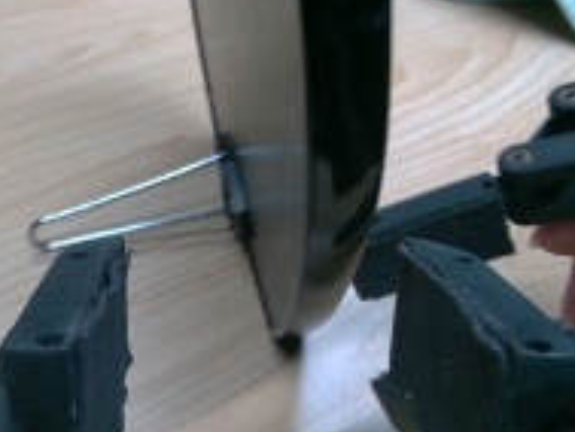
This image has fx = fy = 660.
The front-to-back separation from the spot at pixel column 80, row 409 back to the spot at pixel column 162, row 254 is 0.16m.
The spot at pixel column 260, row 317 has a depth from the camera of 0.21m.
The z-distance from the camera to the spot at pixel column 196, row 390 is 0.19m.
